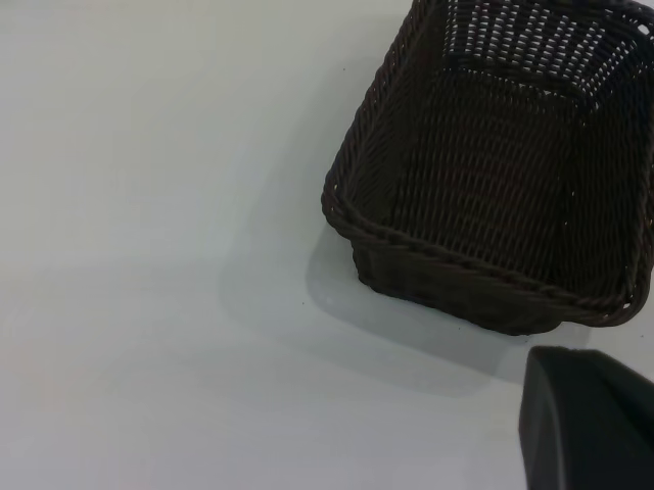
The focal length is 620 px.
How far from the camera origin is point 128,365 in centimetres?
42.7

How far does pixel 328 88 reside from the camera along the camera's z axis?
0.570m

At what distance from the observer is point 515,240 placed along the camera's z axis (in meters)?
0.488

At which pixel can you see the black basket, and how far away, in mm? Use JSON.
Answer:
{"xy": [501, 164], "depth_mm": 521}

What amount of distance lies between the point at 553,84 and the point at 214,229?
33.2cm

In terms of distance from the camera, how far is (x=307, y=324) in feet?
1.467

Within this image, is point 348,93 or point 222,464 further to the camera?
point 348,93

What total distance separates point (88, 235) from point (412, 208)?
249 mm

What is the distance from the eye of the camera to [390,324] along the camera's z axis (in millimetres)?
449

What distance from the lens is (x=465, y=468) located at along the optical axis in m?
0.402

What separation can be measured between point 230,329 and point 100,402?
96mm

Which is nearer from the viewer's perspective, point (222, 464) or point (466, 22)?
point (222, 464)

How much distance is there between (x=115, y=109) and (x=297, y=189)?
0.175 m

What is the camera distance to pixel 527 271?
477mm

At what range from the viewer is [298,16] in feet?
2.008

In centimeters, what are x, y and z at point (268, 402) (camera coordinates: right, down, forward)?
(-4.4, 10.0, 41.7)

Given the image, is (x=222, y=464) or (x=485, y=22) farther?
(x=485, y=22)

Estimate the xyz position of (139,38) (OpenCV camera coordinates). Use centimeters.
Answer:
(-18.0, -19.9, 58.5)
